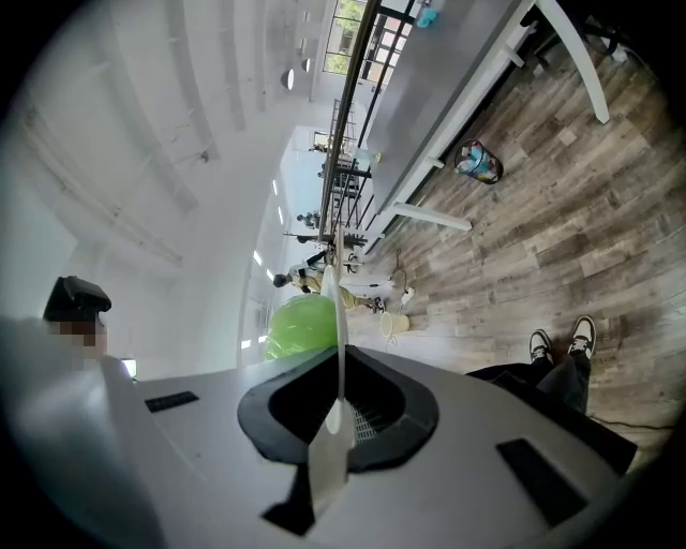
Relative to the camera, point (384, 271) sits at a depth of 2.39 metres.
Comparing how far point (254, 239) and point (379, 307) are from the camera, the farther is point (254, 239).
In camera coordinates, point (385, 290) has a depth of 2.30 metres.
